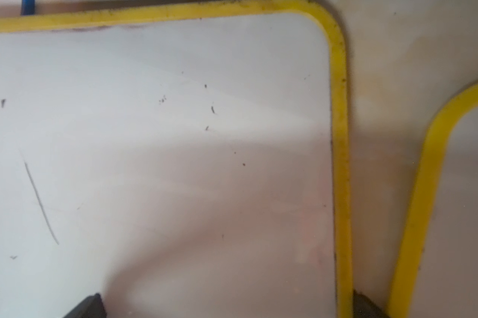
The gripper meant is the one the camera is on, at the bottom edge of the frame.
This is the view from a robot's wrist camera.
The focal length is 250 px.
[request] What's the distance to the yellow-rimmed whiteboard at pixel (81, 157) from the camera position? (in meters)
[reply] Its depth is about 0.096 metres.
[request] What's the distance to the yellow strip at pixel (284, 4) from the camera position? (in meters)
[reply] Its depth is about 0.088 metres.
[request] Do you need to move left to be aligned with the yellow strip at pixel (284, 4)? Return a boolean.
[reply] False
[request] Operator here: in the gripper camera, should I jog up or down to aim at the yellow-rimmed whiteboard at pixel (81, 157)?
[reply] It has to go up to point at the yellow-rimmed whiteboard at pixel (81, 157).
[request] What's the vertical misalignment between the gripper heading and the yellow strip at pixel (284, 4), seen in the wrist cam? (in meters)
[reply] Should be 0.097 metres up.
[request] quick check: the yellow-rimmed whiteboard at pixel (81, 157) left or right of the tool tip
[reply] Easy: left.
